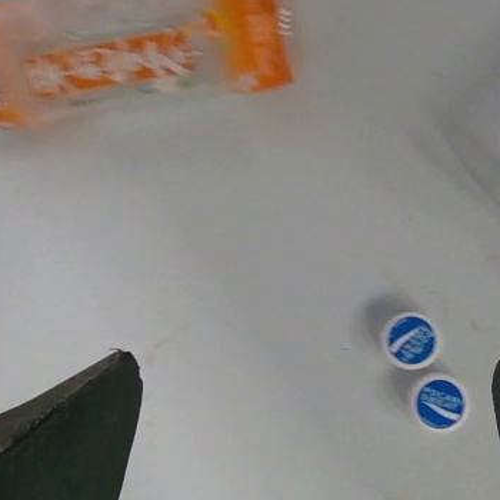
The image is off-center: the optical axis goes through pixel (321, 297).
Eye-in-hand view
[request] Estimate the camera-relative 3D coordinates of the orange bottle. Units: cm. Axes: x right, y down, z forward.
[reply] (-8.8, -12.4, 29.3)
